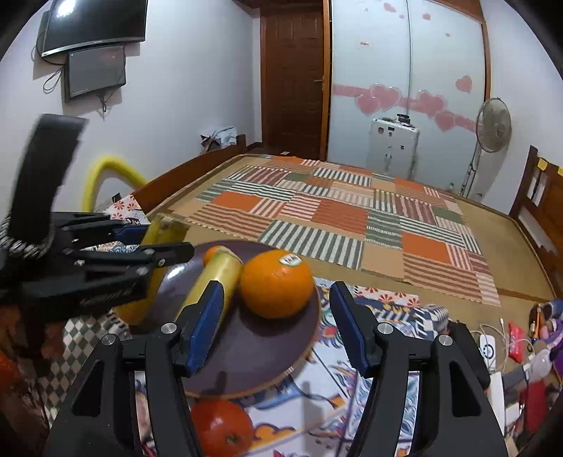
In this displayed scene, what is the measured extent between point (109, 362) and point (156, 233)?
125 mm

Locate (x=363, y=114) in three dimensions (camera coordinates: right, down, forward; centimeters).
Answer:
(76.9, -103.5, 157.7)

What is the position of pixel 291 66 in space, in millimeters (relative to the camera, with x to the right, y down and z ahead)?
(199, -1948, 1989)

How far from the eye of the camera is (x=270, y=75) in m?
2.143

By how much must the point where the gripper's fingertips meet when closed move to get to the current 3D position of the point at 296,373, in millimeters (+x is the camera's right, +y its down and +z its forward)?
(17, 85, 32)

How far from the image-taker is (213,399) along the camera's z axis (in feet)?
0.375

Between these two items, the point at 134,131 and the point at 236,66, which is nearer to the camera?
the point at 134,131

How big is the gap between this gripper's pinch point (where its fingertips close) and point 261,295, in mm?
48

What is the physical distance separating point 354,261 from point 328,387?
425 mm

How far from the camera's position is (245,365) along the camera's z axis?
0.155 m

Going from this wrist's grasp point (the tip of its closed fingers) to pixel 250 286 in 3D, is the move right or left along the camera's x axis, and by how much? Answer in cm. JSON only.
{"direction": "left", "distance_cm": 2.2}

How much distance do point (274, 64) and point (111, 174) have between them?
220.4 cm

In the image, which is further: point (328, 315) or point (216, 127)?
point (216, 127)

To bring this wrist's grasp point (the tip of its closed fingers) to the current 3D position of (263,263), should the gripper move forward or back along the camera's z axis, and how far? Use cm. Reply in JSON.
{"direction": "forward", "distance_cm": 5.7}

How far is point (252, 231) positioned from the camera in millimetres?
649

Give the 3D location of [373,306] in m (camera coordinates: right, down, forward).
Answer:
(0.110, 0.081, 0.214)

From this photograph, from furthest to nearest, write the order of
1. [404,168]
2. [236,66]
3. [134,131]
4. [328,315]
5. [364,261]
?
[236,66], [404,168], [134,131], [364,261], [328,315]

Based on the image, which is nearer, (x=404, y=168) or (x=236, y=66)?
(x=404, y=168)

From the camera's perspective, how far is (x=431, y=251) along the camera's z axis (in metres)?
0.553

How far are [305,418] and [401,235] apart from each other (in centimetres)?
64.6

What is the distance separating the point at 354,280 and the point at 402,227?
334 millimetres

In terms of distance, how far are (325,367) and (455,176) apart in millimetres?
2149

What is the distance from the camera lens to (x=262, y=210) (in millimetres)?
748

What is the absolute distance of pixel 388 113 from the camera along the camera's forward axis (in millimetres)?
1469

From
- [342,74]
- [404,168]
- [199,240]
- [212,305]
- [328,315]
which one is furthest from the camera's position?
[342,74]

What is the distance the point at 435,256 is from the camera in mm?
537

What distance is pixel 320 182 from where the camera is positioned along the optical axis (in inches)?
36.83
